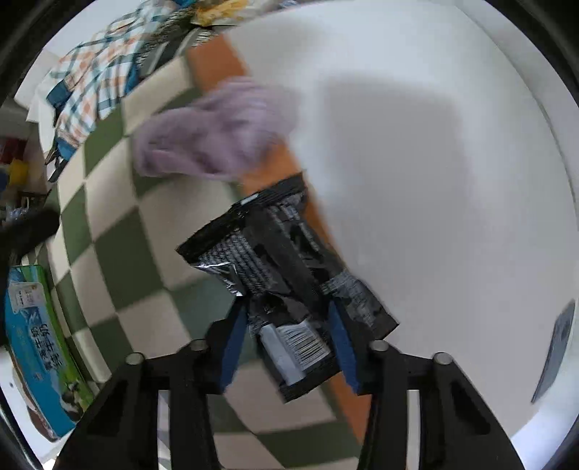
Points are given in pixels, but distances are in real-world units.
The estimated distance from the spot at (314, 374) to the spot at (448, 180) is 14.2 cm.
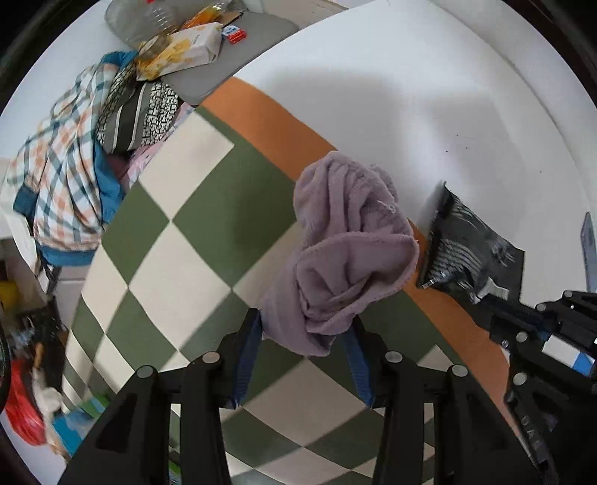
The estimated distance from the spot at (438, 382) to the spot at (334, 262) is 6.8 cm.
